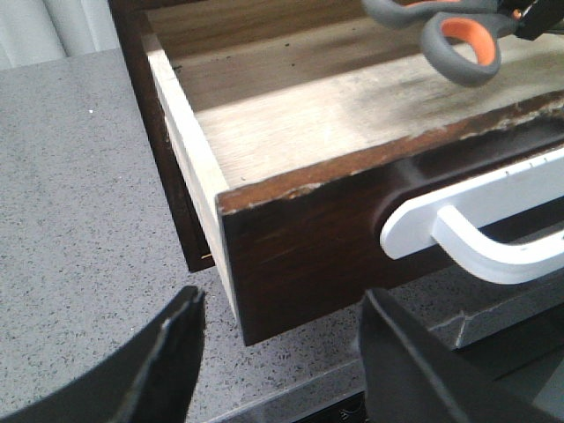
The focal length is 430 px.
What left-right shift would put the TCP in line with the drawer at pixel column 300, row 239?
Looks like 0.6 cm to the right.
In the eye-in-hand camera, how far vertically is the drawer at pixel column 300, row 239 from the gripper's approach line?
Nudge it 0.9 cm up.
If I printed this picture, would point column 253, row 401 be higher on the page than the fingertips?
No.
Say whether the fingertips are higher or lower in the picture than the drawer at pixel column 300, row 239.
In the picture, the fingertips appear lower than the drawer at pixel column 300, row 239.
